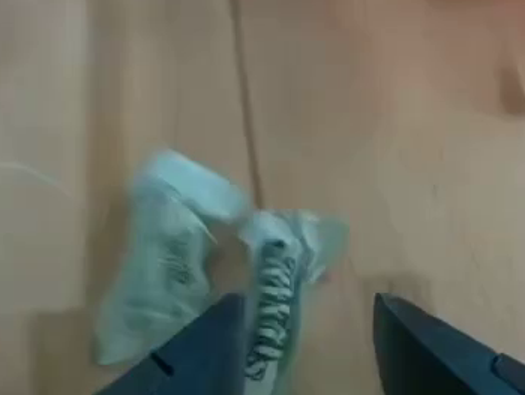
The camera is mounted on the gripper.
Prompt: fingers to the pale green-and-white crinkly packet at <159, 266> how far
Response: 0.041 metres

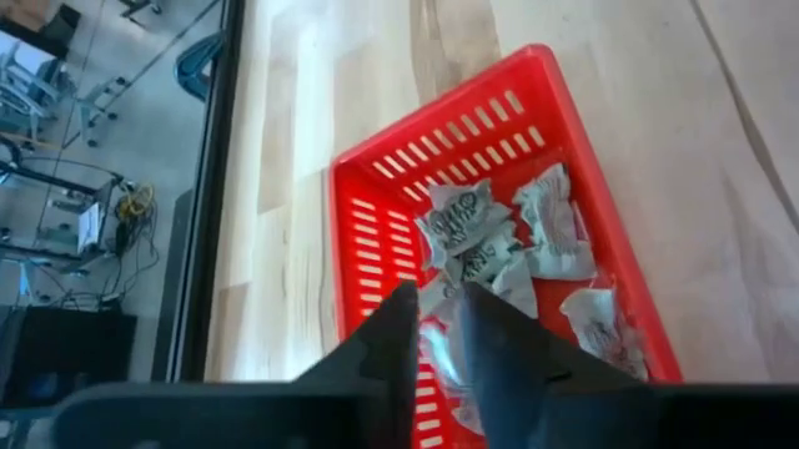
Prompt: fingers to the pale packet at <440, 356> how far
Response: 0.064 metres

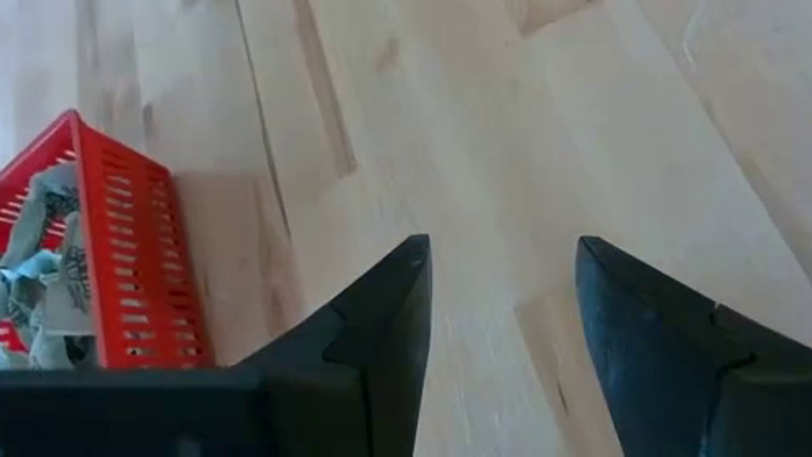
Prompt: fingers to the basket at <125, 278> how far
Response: 0.186 metres

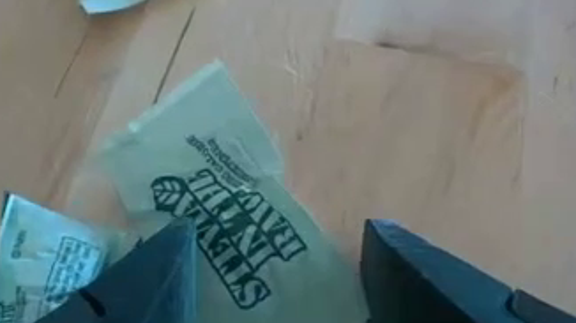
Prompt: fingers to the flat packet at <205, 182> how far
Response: 0.022 metres

